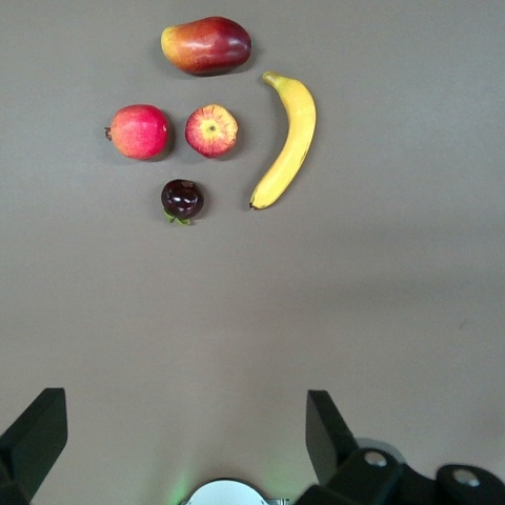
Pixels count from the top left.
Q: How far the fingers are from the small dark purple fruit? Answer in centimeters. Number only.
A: 43.3
